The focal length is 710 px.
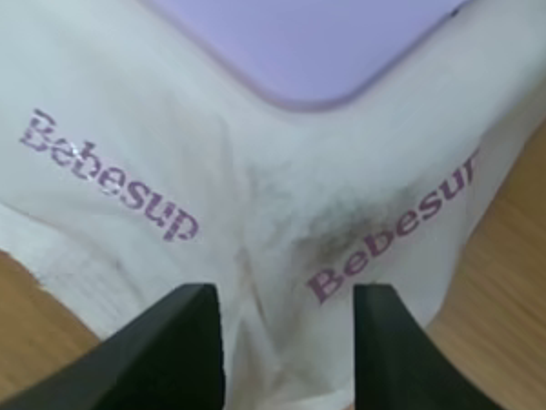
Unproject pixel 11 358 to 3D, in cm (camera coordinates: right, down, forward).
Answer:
(-6.3, 3.7, 18.6)

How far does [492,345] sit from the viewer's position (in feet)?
0.624

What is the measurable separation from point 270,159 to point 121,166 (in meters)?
0.035

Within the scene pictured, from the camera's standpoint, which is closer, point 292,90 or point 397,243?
point 292,90

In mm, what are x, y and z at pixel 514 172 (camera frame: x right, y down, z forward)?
(74, -10, 211)

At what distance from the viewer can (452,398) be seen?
0.254 feet

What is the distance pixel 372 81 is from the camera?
0.448 feet

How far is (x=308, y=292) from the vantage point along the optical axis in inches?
5.67

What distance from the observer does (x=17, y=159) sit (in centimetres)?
15.9

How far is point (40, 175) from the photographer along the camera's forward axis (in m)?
0.159

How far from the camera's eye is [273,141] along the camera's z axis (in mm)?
134

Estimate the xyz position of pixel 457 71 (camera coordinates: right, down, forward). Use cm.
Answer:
(3.9, -2.8, 14.5)

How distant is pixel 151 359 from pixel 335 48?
2.74 inches

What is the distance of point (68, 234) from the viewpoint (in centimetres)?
16.2

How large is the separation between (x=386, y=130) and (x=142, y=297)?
0.207 feet

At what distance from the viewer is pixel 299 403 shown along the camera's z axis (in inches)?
6.08

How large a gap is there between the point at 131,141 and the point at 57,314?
0.210 ft

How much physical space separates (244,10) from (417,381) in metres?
0.084

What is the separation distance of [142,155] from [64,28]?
0.097 ft

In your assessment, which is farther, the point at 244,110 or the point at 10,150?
the point at 10,150
